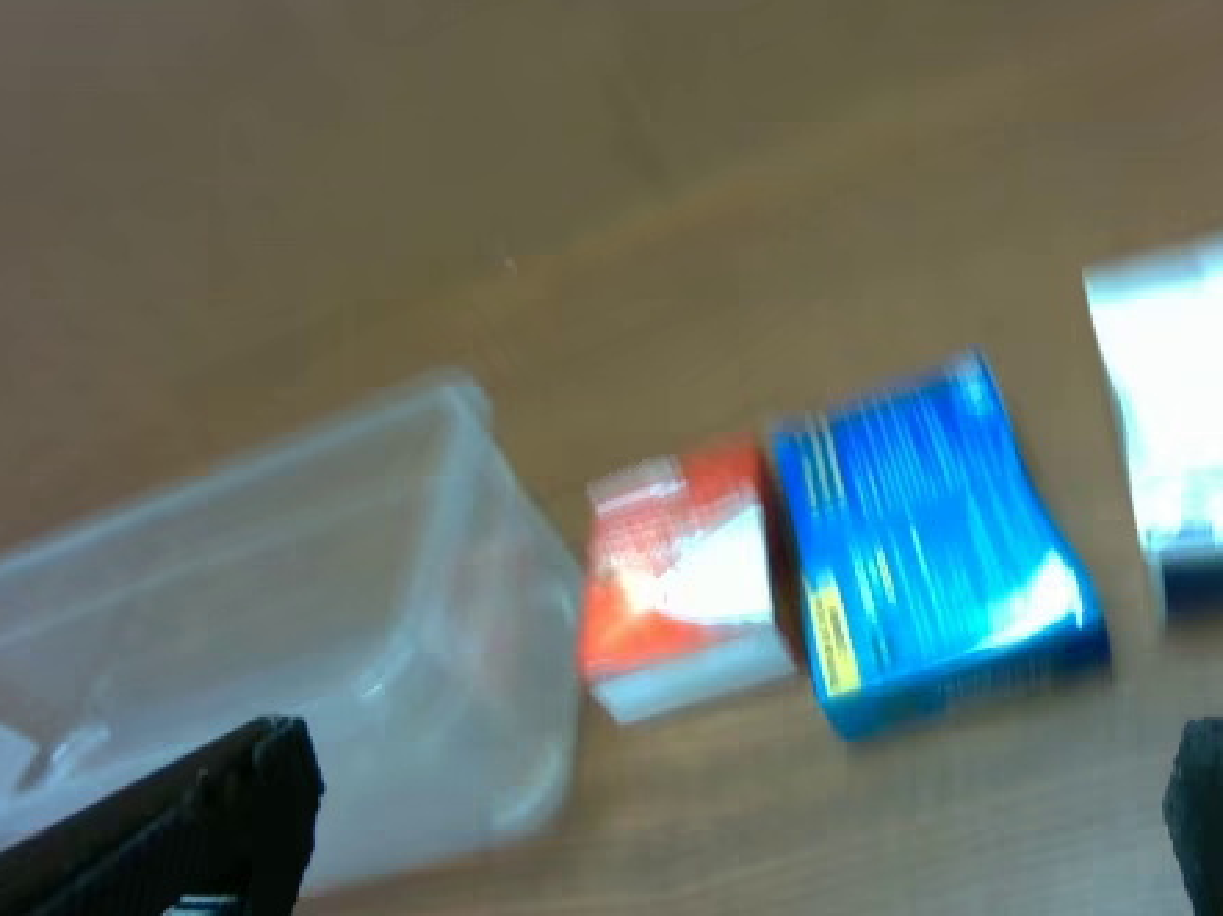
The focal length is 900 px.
Operator: Quick check: width of the blue box located at (950, 596)?
Robot: 0.075 metres
Operator: From the container located at (336, 585), how far is the blue box located at (950, 596)?
Robot: 0.256 metres
Operator: What's farther from the viewpoint: the blue box located at (950, 596) or the container located at (336, 585)?
Robot: the container
